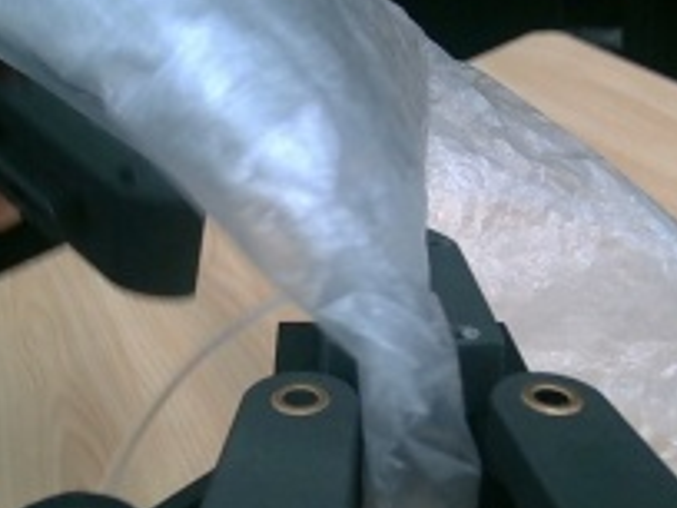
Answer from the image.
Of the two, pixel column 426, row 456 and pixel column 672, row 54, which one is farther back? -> Out of pixel column 426, row 456 and pixel column 672, row 54, the one further from the camera is pixel column 672, row 54.
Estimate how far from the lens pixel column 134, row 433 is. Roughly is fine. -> Measured from the camera, pixel column 134, row 433 is 39 centimeters away.
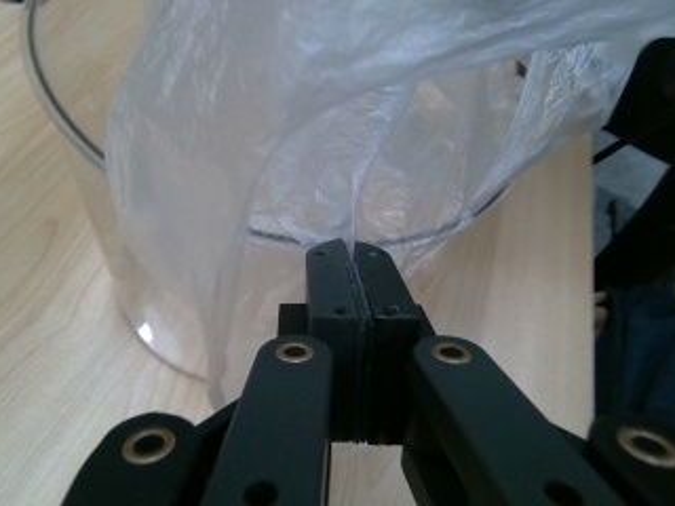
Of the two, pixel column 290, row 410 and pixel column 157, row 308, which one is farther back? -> Out of pixel column 290, row 410 and pixel column 157, row 308, the one further from the camera is pixel column 157, row 308.
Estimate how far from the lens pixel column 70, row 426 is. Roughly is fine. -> Measured from the camera, pixel column 70, row 426 is 21 centimeters away.
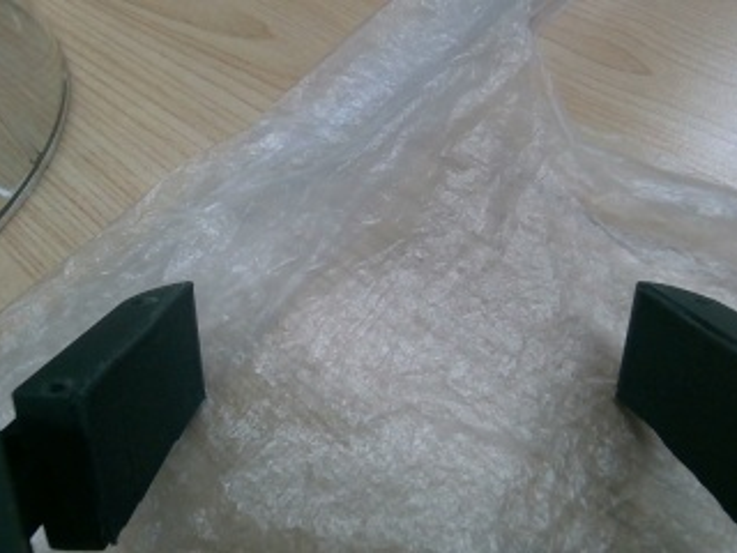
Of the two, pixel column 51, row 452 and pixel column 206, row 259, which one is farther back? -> Out of pixel column 51, row 452 and pixel column 206, row 259, the one further from the camera is pixel column 206, row 259.
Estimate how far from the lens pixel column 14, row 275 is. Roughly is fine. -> Measured from the camera, pixel column 14, row 275 is 11 centimeters away.
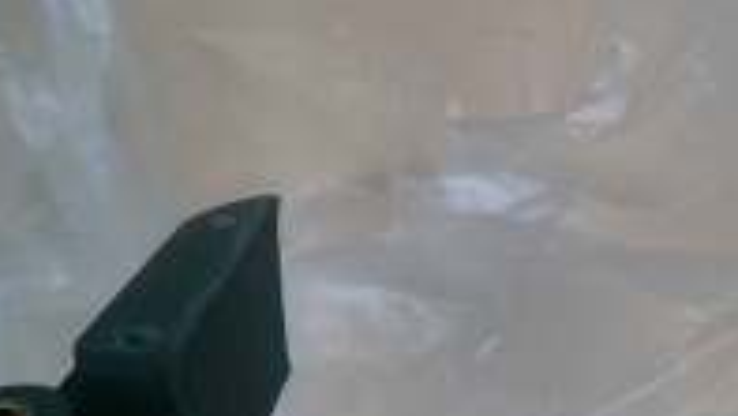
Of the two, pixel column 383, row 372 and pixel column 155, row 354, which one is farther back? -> Out of pixel column 383, row 372 and pixel column 155, row 354, the one further from the camera is pixel column 383, row 372.
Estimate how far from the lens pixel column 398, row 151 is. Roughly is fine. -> Measured from the camera, pixel column 398, row 151 is 27 centimeters away.
